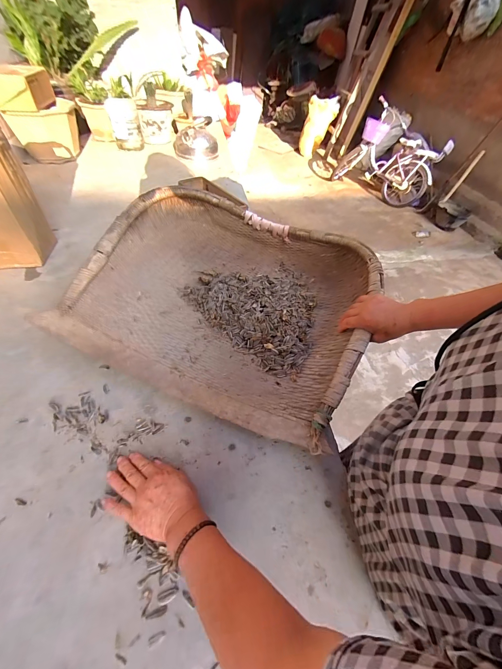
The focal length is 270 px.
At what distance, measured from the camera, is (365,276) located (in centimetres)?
62.8

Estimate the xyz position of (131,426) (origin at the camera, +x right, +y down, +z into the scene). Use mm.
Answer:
(-217, 167, 490)

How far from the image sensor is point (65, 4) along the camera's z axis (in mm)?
1215

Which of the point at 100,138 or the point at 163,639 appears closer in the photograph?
the point at 163,639

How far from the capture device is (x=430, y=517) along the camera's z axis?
18.3 centimetres

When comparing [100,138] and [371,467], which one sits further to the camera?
[100,138]

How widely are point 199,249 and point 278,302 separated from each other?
0.329 metres

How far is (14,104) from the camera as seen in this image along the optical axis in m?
0.986

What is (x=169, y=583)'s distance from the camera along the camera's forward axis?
35.4 centimetres

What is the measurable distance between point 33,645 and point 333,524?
39.5cm

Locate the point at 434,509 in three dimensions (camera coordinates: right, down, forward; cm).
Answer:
(12.2, 11.7, 18.0)

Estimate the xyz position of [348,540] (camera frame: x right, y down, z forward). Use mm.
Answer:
(145, 307, 402)

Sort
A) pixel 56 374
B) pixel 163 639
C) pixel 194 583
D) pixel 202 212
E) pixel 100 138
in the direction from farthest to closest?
1. pixel 100 138
2. pixel 202 212
3. pixel 56 374
4. pixel 163 639
5. pixel 194 583

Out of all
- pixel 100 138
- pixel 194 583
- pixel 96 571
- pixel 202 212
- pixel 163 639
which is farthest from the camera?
pixel 100 138

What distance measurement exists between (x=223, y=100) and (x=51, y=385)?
2493mm

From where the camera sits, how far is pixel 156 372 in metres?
0.538

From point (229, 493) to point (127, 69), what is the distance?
8.255ft

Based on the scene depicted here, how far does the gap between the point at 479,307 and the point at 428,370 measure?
1.277 meters

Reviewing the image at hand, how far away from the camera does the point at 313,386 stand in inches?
20.77

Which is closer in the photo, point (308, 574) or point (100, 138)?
point (308, 574)

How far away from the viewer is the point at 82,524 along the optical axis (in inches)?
15.49

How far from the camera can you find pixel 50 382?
1.740 feet

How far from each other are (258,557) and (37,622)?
27.3 cm
